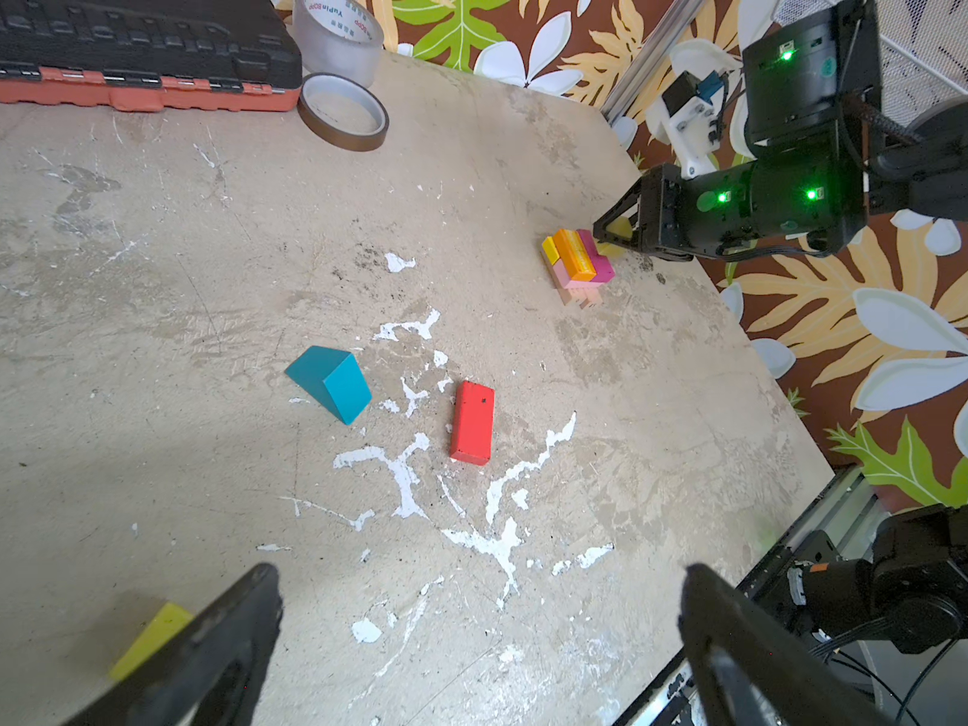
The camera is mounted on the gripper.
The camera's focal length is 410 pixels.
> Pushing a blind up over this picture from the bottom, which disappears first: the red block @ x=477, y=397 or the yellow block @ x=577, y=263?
the red block
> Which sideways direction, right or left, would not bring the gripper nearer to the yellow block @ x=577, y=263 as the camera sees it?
left
